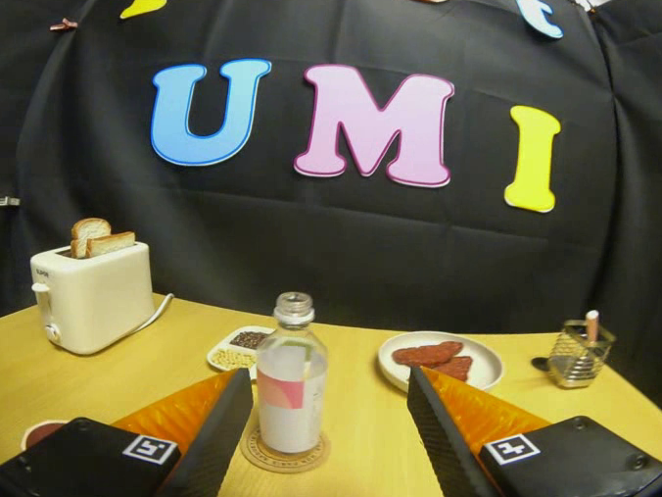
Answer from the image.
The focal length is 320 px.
- Estimate the camera's range to the spot at (441, 323). Report lengths in millimetres.
- 718 millimeters
- Please identify which of the white toaster and the spot at (518, 365) is nearest the camera.
- the white toaster
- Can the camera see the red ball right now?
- no
